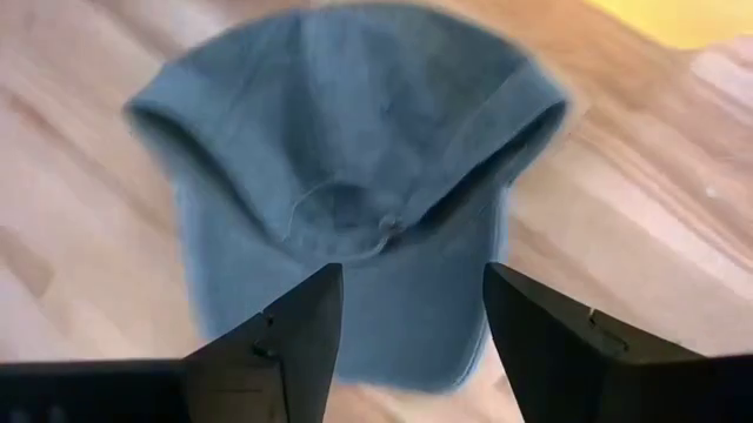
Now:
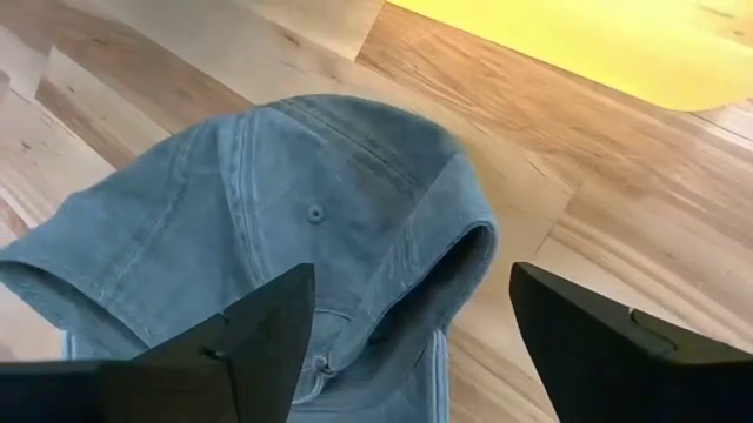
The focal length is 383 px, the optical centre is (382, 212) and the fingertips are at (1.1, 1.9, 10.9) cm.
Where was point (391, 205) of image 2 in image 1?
[452, 103]
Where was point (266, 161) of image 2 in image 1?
[349, 55]
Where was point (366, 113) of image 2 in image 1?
[440, 22]
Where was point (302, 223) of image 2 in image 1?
[375, 111]
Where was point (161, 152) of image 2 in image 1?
[235, 40]
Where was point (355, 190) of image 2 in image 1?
[423, 88]
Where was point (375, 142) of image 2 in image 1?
[447, 49]
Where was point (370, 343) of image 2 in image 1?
[429, 211]
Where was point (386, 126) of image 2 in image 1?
[460, 36]
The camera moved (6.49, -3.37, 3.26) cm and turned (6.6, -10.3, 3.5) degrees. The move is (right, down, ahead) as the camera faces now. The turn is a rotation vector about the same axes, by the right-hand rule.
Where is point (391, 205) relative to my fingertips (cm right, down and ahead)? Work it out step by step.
In image 1: (452, 103)
Lens distortion: small
Without the rotation = (452, 103) rotated by (-6.6, 10.3, -3.5) degrees = (518, 139)
Shift in x = 518 - 391 = 127 px
Pixels from centre = 518 - 382 = 136 px
Depth = (focal length × move right - pixels from centre × move ahead) / shift = (383 × 6.49 - 136 × 3.26) / 127 = (2485.67 - 443.36) / 127 = 2042.31 / 127 = 16.1 cm
Right of the camera = (x - centre x) × depth / focal length = (391 - 382) × 16.1 / 383 = 0.4 cm
Down from the camera = (y - centre y) × depth / focal length = (205 - 212) × 16.1 / 383 = -0.3 cm
From the fingertips = (right, down, depth) - fingertips = (0.4, -0.3, 16.1) - (1.1, 1.9, 10.9) = (-0.7, -2.2, 5.2) cm
Between the fingers? no
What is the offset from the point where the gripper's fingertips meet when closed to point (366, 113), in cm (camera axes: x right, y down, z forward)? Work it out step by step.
In image 1: (440, 22)
Lens distortion: small
Without the rotation = (440, 22) rotated by (-6.6, 10.3, -3.5) degrees = (498, 63)
Shift in x = 498 - 366 = 132 px
Pixels from centre = 498 - 382 = 116 px
Depth = (focal length × move right - pixels from centre × move ahead) / shift = (383 × 6.49 - 116 × 3.26) / 132 = (2485.67 - 378.16) / 132 = 2107.51 / 132 = 16.0 cm
Right of the camera = (x - centre x) × depth / focal length = (366 - 382) × 16.0 / 383 = -0.7 cm
Down from the camera = (y - centre y) × depth / focal length = (113 - 212) × 16.0 / 383 = -4.1 cm
From the fingertips = (right, down, depth) - fingertips = (-0.7, -4.1, 16.0) - (1.1, 1.9, 10.9) = (-1.8, -6.0, 5.1) cm
Between the fingers? no
